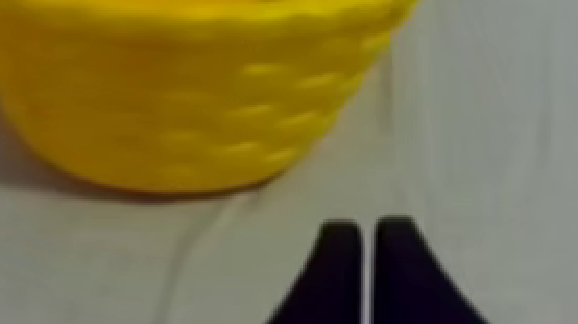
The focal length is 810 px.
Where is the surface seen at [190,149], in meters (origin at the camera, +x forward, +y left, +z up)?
(0.316, 0.038, 0.005)

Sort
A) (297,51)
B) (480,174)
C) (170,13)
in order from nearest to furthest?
(170,13) < (297,51) < (480,174)

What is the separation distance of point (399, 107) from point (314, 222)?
93 millimetres

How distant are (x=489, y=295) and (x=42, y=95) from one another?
203 millimetres

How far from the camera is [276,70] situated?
0.285m

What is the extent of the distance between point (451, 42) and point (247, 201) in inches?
6.86

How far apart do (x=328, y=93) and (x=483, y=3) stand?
0.216 m

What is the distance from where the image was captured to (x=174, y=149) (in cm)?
31.5

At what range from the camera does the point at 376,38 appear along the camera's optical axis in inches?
11.83

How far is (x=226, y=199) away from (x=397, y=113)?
107 millimetres

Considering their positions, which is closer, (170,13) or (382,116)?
(170,13)

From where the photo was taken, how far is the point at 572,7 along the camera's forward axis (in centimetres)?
50.5

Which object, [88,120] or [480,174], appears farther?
[480,174]

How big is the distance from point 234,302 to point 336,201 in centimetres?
7.3

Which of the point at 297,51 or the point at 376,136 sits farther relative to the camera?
the point at 376,136

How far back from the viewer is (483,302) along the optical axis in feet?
1.110

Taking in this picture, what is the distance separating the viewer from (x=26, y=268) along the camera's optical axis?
0.314 meters

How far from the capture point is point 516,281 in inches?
13.71

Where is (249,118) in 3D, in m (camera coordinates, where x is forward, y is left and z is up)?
(0.307, 0.015, 0.017)

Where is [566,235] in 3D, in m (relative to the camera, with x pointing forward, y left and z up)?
(0.371, -0.132, -0.036)

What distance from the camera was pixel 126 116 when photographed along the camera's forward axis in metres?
0.296

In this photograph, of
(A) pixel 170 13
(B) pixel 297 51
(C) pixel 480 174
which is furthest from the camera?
(C) pixel 480 174

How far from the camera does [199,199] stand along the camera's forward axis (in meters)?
0.355
